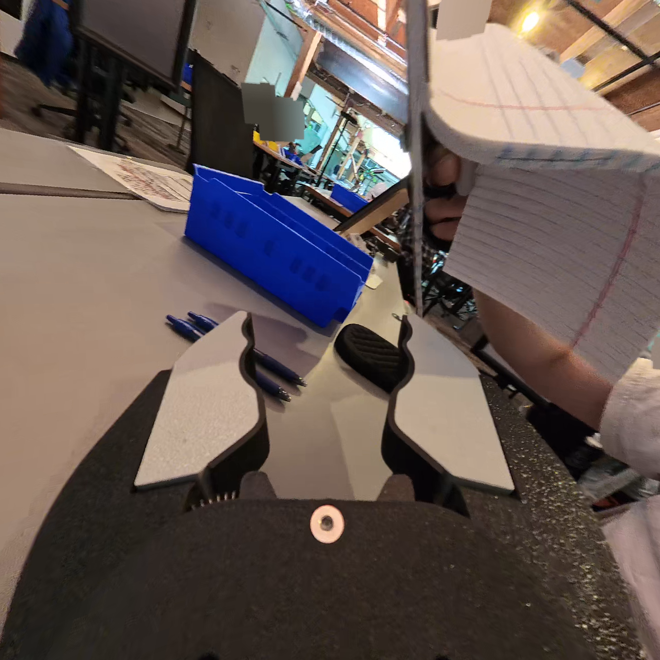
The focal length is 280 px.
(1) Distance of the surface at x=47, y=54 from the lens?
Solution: 82.4 inches
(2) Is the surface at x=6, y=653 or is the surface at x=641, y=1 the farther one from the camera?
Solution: the surface at x=641, y=1
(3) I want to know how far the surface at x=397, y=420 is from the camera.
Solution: 2.9 inches
